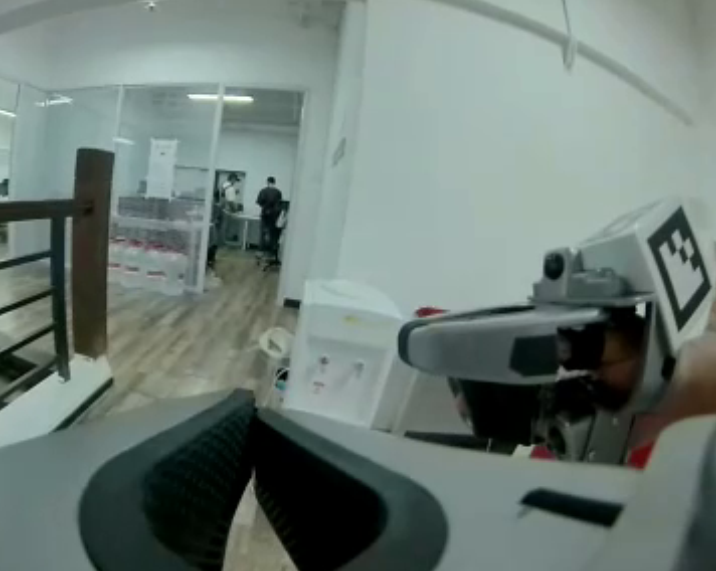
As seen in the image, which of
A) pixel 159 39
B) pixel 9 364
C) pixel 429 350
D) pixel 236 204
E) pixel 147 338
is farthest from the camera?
pixel 236 204

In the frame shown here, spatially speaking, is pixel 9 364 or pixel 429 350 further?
pixel 9 364

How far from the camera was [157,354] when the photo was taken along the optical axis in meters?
1.682

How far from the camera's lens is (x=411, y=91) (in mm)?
1169

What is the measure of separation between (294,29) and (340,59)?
927 millimetres

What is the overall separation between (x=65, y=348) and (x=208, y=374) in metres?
0.865

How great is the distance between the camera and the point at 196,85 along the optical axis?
2426mm

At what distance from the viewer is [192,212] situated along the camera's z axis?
2.787 m

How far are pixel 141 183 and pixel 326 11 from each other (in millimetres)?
2763

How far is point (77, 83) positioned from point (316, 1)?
2894mm

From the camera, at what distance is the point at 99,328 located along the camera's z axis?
1.238m

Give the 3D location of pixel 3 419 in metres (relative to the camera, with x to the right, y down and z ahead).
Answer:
(-1.395, 0.635, 0.648)

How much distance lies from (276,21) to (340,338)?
10.847ft

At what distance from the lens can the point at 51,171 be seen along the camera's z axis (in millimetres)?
2208

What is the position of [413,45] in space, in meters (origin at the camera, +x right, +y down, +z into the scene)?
(0.304, -0.997, 1.125)

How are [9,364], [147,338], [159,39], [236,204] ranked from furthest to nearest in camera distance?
1. [236,204]
2. [159,39]
3. [147,338]
4. [9,364]

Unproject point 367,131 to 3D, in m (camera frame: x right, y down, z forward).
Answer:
(0.063, -0.618, 1.178)

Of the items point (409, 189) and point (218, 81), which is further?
point (218, 81)

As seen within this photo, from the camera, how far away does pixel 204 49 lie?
7.617 feet

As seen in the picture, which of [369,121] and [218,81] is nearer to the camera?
[369,121]

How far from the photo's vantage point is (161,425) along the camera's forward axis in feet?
0.214

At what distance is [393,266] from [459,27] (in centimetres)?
111.4

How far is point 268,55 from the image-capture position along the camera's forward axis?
250.4cm
